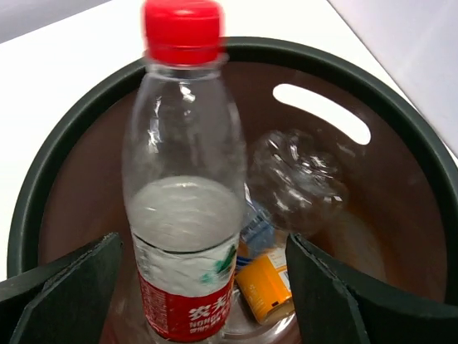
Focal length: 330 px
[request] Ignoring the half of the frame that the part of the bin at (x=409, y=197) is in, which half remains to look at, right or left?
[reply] left
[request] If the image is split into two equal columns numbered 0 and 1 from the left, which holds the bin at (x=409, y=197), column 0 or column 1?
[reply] column 1
